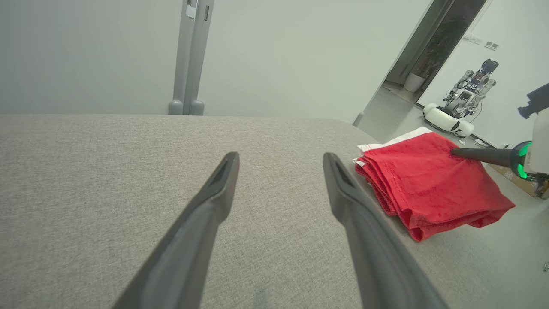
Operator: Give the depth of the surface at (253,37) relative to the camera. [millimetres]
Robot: roughly 586mm
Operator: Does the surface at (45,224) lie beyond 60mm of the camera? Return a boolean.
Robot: true
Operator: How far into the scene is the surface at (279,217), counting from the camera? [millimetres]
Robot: roughly 212mm
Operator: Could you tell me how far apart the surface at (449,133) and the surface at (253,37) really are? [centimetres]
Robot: roughly 304.1cm
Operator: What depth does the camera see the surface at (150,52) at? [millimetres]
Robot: roughly 474mm
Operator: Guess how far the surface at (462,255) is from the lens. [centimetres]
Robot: roughly 27.9cm
